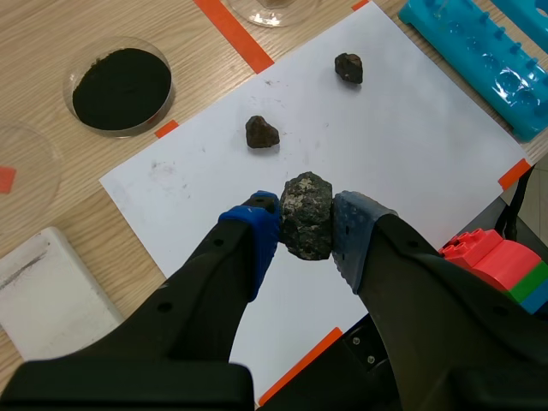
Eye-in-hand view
**Question:** Give the position of the dark mineral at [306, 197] in the camera frame (x right, y down, z forward), in millimetres.
**Answer:** (12, -6, 138)

**Question:** Determine the vector, in millimetres, from the camera's origin to the orange-red square, with components along x right, y down, z forward.
**Answer:** (-214, -32, 264)

